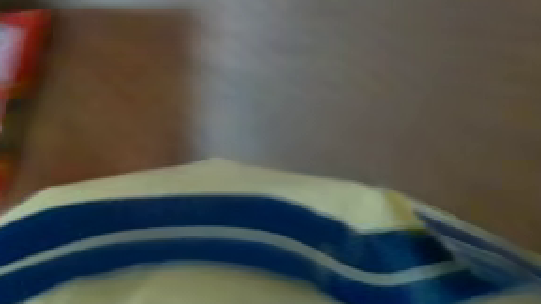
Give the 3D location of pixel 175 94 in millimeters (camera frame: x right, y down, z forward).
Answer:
(-26, -15, 162)

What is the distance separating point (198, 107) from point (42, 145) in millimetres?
67

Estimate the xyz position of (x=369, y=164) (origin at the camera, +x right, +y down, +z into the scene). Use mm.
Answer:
(21, 3, 137)

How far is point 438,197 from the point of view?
130 mm

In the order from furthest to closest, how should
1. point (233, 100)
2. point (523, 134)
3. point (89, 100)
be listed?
1. point (89, 100)
2. point (233, 100)
3. point (523, 134)

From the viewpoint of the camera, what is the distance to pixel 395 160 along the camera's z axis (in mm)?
134

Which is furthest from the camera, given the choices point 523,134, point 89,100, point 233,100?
point 89,100

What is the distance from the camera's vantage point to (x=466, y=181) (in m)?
0.13

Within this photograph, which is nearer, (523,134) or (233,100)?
(523,134)

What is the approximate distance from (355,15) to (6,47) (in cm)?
9.8

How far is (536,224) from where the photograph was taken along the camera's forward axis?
0.398 feet

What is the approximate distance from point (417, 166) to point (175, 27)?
71 millimetres

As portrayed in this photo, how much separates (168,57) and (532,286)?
10.0 centimetres

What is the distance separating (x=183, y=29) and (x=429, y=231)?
79 millimetres

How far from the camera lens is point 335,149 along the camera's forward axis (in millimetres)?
140

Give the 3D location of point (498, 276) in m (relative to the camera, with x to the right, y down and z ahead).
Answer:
(0.043, 0.024, 0.120)

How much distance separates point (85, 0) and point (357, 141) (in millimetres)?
91

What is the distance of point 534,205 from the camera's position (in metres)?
0.12

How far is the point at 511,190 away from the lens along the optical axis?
0.12 meters

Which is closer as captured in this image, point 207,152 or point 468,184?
point 468,184

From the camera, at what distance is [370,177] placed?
0.14m

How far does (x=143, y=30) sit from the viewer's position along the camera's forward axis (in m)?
0.16

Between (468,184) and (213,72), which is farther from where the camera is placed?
(213,72)
